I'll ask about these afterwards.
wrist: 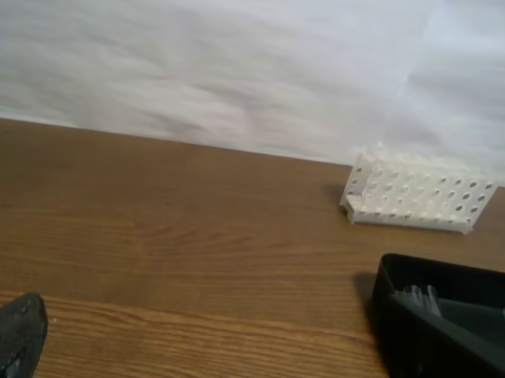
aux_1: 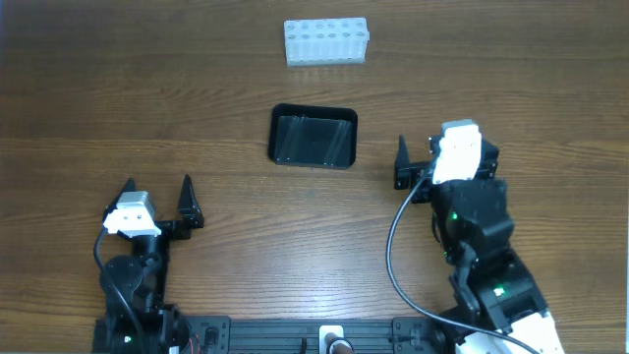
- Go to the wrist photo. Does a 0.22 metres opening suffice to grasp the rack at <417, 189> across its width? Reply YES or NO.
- YES.
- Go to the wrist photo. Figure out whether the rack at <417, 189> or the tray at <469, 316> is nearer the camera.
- The tray.
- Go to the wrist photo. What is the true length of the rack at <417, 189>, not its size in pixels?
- 0.186 metres.
